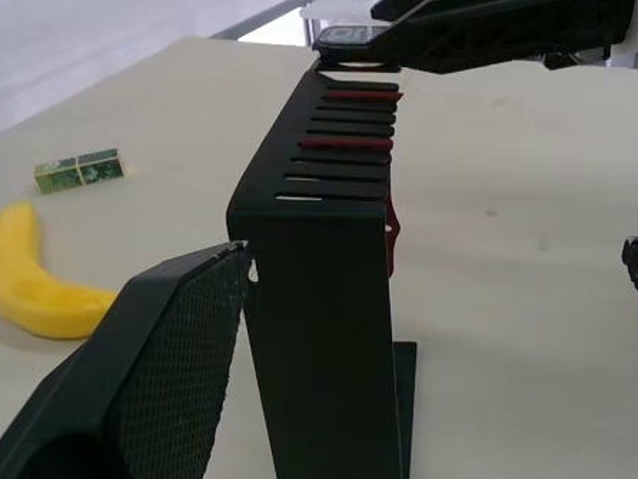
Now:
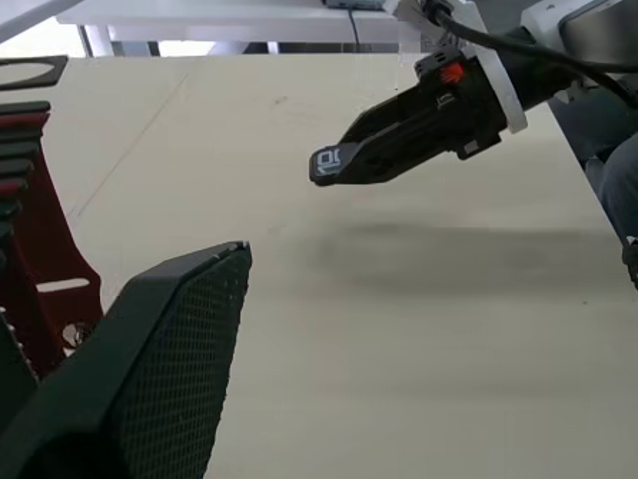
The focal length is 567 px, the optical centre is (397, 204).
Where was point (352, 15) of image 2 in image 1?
hidden
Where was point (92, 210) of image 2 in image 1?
hidden
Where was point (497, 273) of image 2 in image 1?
out of view
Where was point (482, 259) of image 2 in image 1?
out of view
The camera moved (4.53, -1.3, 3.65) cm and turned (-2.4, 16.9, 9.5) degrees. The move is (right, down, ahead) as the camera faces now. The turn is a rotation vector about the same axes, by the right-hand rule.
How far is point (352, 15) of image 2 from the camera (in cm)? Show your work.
In image 1: hidden, so can't triangulate
Estimated depth ≈ 93.1 cm
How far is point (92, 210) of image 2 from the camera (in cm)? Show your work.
In image 1: hidden, so can't triangulate
Estimated depth ≈ 42.7 cm
